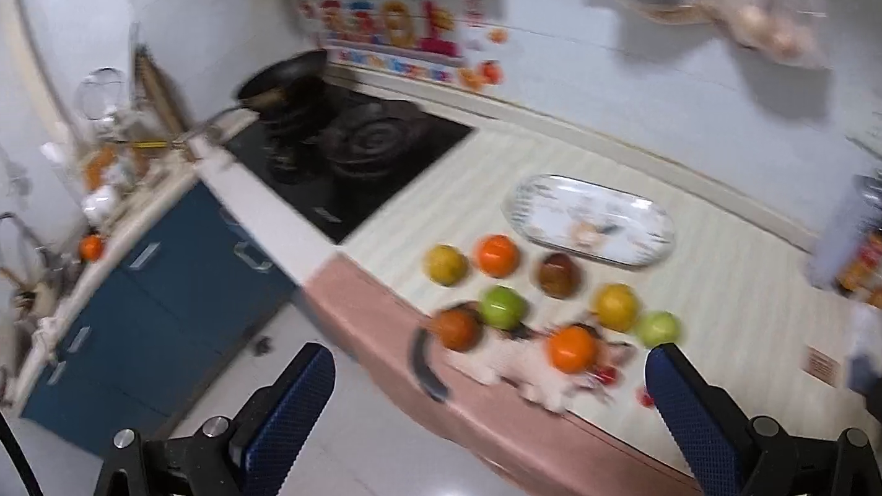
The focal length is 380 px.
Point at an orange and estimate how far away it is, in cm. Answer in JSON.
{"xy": [573, 348], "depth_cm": 45.2}
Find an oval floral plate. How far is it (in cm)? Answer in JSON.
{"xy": [580, 217], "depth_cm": 64.1}
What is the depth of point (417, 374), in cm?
48.8
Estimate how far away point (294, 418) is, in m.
0.085
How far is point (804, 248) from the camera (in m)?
0.548
